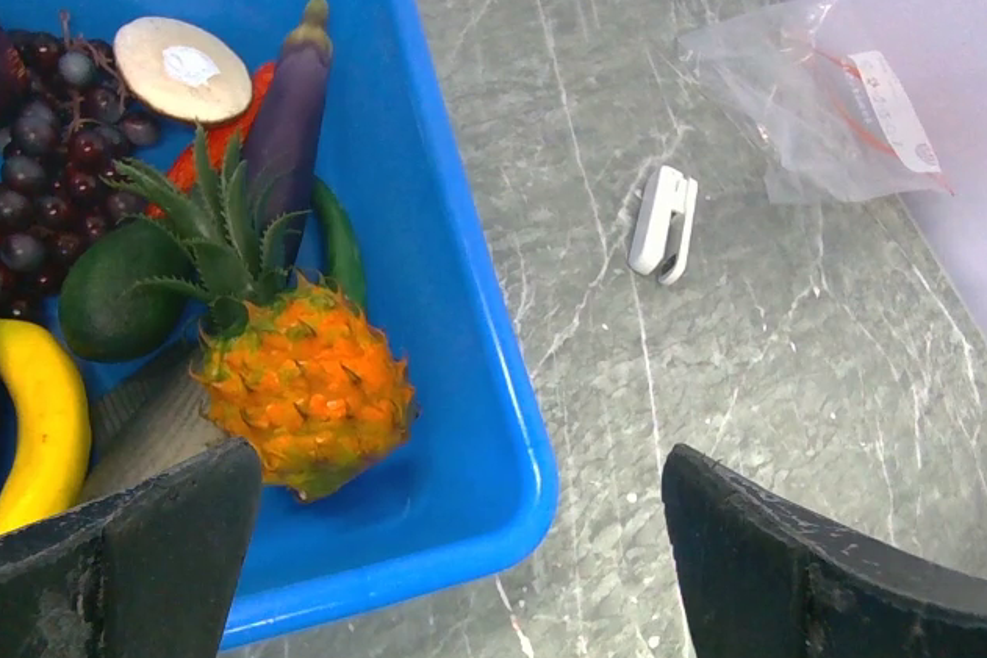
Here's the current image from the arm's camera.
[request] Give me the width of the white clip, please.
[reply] 4.5 cm
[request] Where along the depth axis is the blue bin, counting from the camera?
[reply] 39.1 cm
